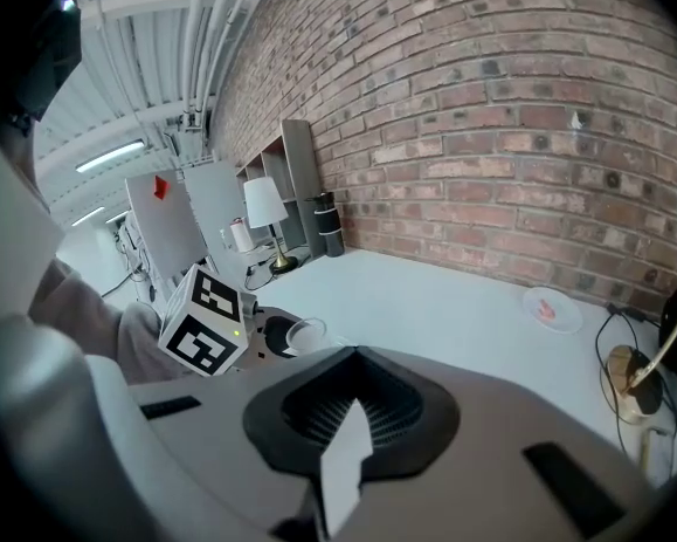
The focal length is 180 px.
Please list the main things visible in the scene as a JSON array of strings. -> ["table lamp", "shelving unit", "wall", "tabletop", "plate", "cube with square black-and-white markers", "ceiling lights", "cables"]
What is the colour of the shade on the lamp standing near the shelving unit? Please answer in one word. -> White
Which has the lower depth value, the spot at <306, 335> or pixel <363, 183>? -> the spot at <306, 335>
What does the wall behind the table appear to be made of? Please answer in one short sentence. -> The wall appears to be made of brick.
